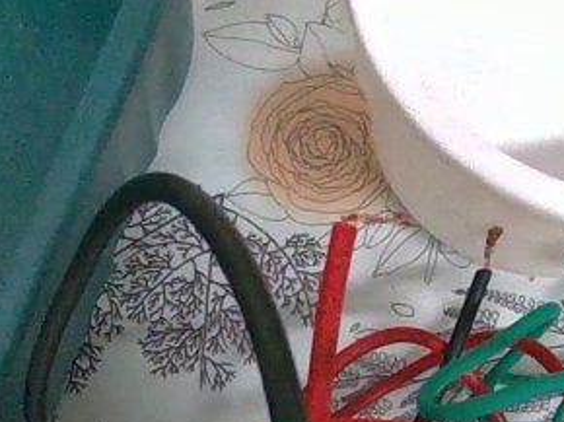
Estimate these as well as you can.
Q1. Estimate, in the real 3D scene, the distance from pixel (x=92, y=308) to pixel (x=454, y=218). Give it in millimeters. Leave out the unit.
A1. 85

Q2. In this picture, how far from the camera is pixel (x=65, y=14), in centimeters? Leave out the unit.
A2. 20.4

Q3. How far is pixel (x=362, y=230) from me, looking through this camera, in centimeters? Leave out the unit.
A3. 18.4

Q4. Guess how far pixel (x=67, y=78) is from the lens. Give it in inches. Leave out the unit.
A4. 7.8

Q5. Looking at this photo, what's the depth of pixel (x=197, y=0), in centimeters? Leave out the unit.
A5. 20.9

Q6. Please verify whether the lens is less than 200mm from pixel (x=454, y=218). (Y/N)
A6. Y.

